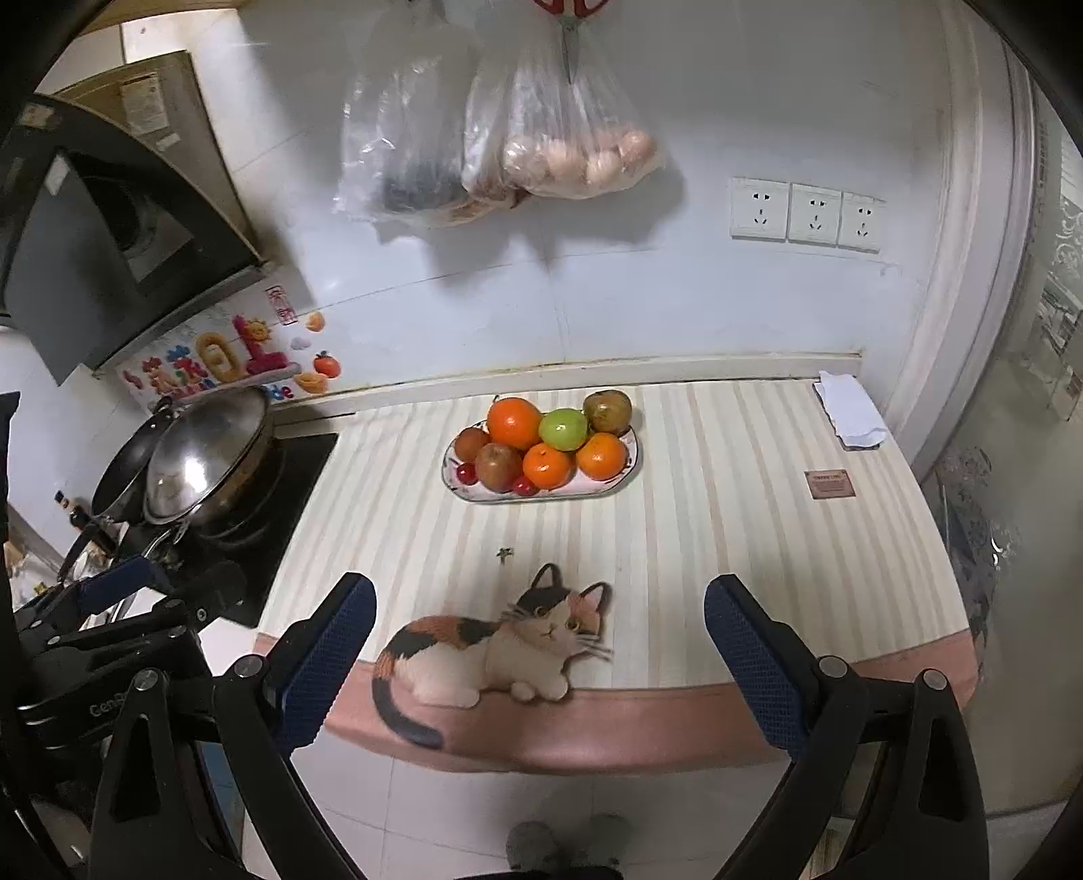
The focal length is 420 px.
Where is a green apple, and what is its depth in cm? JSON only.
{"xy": [564, 428], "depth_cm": 50.6}
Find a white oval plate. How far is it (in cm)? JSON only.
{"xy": [627, 471], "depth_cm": 52.3}
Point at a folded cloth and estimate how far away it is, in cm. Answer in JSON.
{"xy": [850, 410], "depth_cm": 51.5}
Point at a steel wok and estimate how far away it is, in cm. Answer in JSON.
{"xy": [204, 461], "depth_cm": 50.1}
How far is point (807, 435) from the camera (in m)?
0.535
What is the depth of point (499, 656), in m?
0.417
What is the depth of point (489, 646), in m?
0.427
